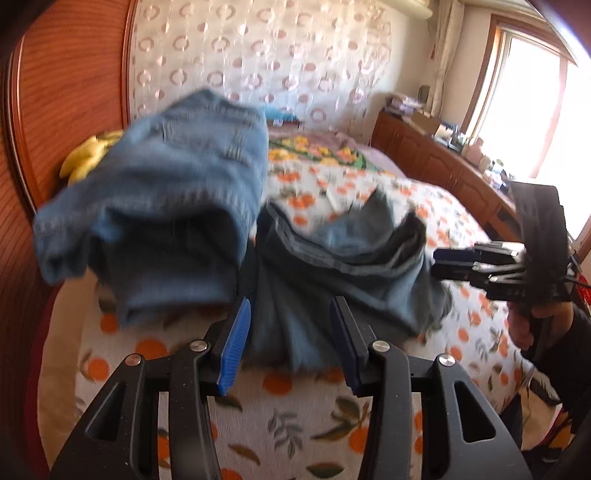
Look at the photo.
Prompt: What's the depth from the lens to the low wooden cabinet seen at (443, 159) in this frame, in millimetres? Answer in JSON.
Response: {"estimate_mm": 1338}

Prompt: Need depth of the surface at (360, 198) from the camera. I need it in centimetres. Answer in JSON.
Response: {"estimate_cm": 35.1}

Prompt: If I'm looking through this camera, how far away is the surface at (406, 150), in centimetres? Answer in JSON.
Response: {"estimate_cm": 168.4}

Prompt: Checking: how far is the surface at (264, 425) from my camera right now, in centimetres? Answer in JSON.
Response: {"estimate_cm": 12.0}

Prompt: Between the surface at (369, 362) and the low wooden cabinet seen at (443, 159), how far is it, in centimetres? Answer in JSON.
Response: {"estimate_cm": 183.8}

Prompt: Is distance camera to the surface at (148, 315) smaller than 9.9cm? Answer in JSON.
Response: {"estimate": false}

